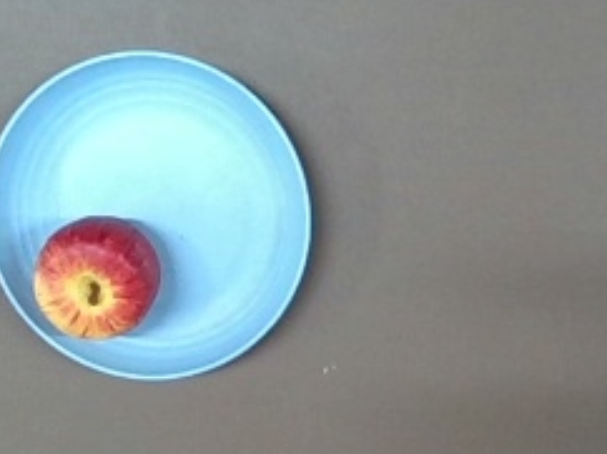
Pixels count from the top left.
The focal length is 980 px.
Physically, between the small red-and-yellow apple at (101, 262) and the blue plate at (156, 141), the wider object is the blue plate.
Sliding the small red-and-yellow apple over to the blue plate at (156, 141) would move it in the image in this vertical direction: up.
